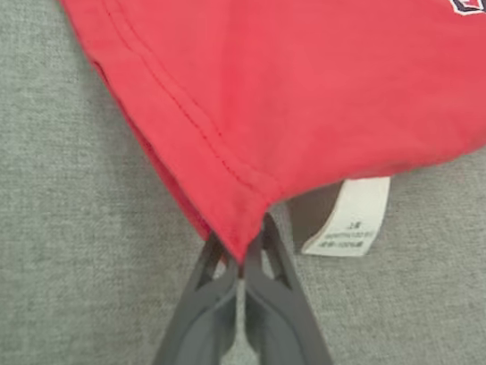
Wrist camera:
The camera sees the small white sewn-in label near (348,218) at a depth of 13.9 centimeters.
